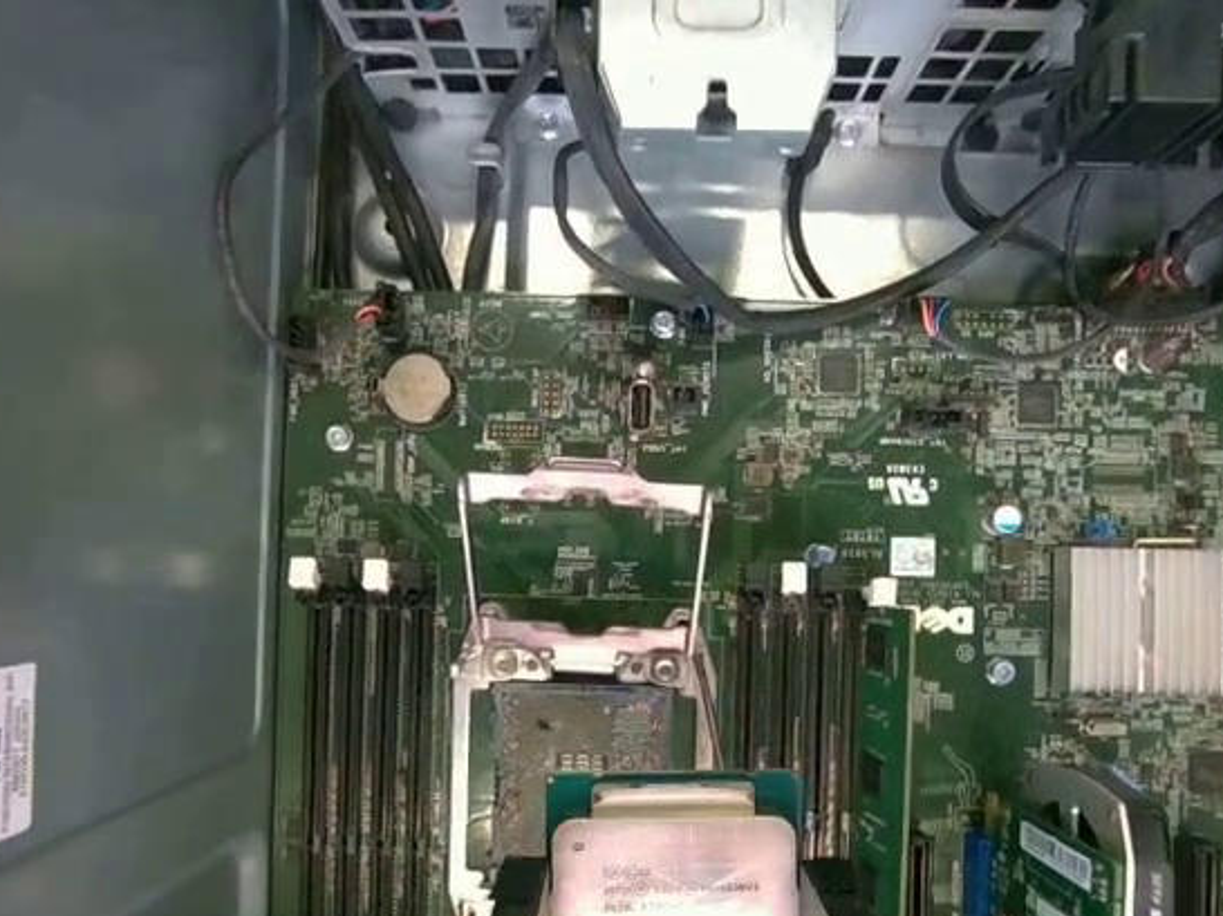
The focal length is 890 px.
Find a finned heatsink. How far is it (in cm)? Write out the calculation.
Location: (1139, 621)
Endpoints: (1141, 547), (1141, 695)
Span in the image = 695 - 547 = 148 px
Actual span ≈ 4.1 cm
Distance from the camera = focal length × actual span / span in the image = 890 × 4.1 / 148 = 24.7 cm
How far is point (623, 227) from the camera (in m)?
0.276
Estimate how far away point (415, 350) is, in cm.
26.0
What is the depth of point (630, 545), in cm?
25.9
